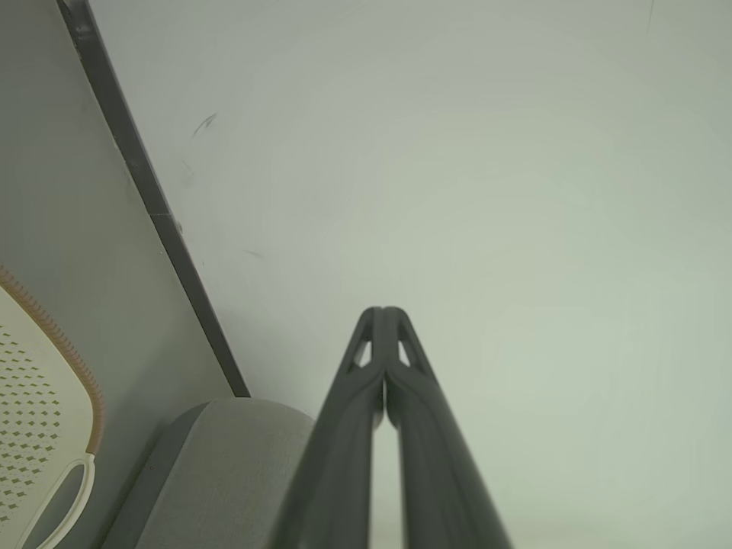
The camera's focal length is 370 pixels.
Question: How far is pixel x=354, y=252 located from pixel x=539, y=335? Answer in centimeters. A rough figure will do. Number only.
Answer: 27

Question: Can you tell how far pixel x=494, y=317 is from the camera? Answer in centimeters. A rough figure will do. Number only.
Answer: 48

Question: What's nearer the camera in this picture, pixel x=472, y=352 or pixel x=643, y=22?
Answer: pixel x=643, y=22

